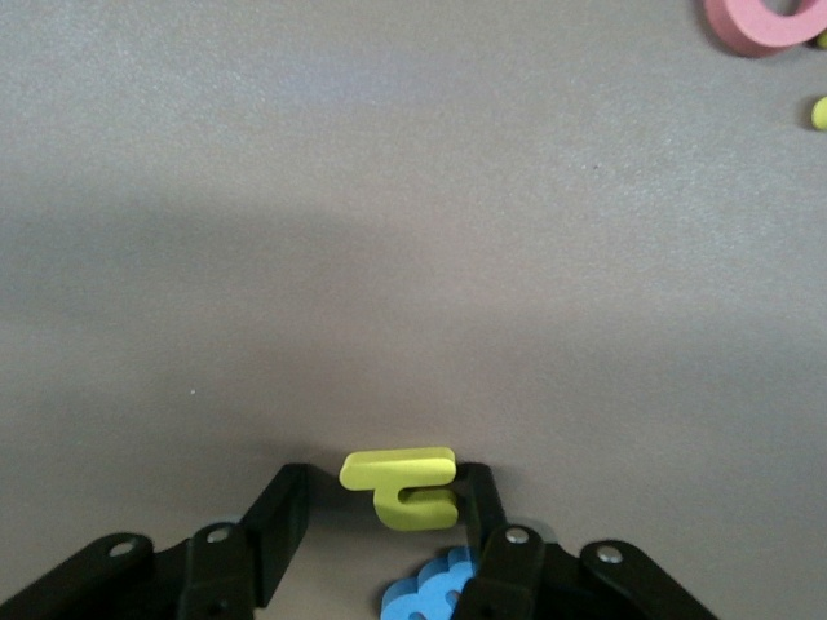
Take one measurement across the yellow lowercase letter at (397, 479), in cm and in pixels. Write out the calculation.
Real size: about 2.4 cm
Edges: (396, 450), (400, 530)
Size in pixels = sqrt((400 - 396)^2 + (530 - 450)^2) = 80 px
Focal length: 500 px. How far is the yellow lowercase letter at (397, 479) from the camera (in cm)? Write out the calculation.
Distance = focal length * real size / size in pixels = 500 * 2.4 / 80 = 15.0 cm
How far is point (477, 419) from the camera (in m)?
0.149
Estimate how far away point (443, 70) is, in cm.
12.9
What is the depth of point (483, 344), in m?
0.144
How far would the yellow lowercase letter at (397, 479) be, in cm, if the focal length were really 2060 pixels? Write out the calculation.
Distance = focal length * real size / size in pixels = 2060 * 2.4 / 80 = 61.8 cm
